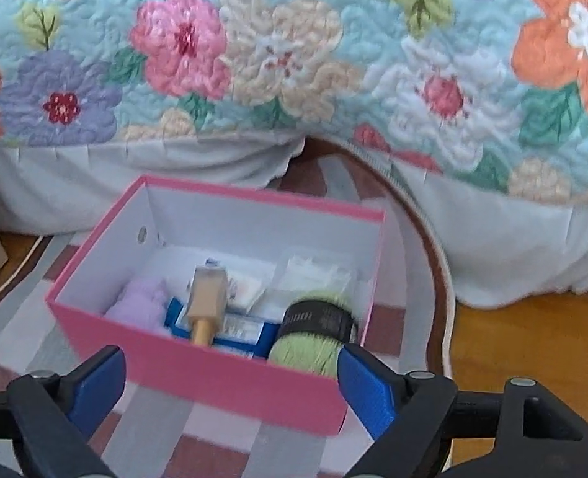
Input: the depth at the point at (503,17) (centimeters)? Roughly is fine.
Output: That's 32 cm.
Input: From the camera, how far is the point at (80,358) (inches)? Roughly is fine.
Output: Looks like 18 in.
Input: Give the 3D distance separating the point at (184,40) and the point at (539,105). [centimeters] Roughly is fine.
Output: Best guess: 39 cm.
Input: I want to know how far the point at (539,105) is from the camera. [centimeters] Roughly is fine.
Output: About 34 cm.
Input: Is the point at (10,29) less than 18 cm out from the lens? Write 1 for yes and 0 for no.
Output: 0
